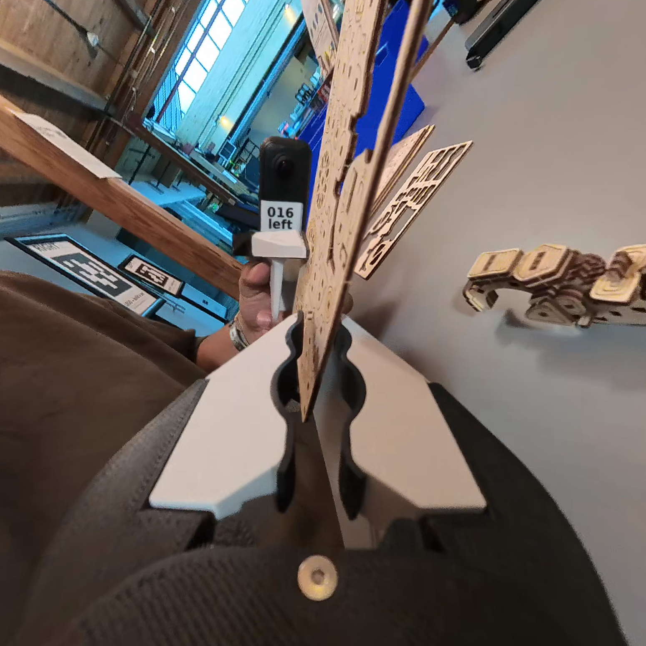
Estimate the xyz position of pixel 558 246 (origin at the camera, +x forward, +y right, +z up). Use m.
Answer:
(0.135, 0.092, 0.029)

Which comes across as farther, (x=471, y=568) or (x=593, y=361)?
(x=593, y=361)

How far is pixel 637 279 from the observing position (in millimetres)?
113

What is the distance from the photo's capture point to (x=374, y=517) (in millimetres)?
71

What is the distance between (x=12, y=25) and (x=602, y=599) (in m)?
5.053

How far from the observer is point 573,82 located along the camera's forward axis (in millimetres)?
264

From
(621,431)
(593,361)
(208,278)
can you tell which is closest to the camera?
(621,431)

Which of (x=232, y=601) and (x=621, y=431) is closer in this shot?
(x=232, y=601)

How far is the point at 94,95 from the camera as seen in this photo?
4.457m

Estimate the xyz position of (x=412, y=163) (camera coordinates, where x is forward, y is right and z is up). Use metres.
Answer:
(0.458, 0.117, 0.207)

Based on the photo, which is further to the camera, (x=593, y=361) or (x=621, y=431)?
(x=593, y=361)

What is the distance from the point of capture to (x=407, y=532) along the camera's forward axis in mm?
56

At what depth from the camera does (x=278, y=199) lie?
1.033ft

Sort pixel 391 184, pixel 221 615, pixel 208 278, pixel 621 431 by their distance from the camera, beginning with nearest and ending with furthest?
pixel 221 615, pixel 621 431, pixel 391 184, pixel 208 278

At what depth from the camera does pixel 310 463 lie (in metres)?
0.255

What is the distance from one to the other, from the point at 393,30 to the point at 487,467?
983 millimetres

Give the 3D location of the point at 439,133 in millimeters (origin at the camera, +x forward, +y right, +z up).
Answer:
(441, 145, 236)

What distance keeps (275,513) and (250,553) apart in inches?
7.42

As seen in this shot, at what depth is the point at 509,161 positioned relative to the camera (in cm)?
27.4

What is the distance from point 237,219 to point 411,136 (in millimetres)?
2952

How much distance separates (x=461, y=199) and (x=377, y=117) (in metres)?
0.257

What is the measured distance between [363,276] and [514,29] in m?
0.352

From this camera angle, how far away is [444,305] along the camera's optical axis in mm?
236
